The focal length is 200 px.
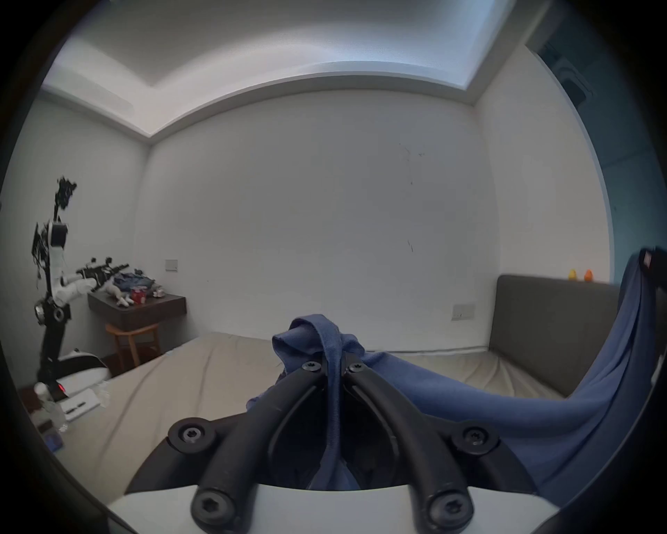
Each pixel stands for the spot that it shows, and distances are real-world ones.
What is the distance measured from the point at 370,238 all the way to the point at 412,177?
18.75 inches

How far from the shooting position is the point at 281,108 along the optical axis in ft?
3.729

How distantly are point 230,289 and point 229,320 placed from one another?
0.714 ft

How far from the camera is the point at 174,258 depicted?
1266 mm

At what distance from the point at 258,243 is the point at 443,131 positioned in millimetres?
1480

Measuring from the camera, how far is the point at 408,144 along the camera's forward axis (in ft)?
3.491

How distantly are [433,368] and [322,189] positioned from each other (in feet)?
3.909

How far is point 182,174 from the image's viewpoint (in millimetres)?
1237

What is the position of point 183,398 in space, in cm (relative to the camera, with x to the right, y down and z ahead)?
(-58.0, 50.5, 50.5)

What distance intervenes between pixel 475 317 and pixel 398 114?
4.805 feet

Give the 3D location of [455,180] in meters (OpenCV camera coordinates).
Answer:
(0.781, -0.562, 1.040)

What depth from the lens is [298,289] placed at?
1167 mm

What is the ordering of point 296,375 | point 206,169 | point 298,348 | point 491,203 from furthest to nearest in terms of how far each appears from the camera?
point 206,169 > point 491,203 > point 298,348 > point 296,375

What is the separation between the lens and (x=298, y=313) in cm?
117.2

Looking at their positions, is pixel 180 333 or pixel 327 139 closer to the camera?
pixel 327 139

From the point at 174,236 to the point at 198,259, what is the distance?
14.14 inches

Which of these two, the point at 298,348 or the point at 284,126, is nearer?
the point at 298,348

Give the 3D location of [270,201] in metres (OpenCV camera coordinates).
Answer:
(-0.401, -0.418, 1.168)

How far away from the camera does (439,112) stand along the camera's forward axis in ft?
3.339

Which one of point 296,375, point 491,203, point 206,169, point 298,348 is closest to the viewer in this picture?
point 296,375

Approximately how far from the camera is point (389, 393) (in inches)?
2.59

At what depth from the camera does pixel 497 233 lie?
1.015m
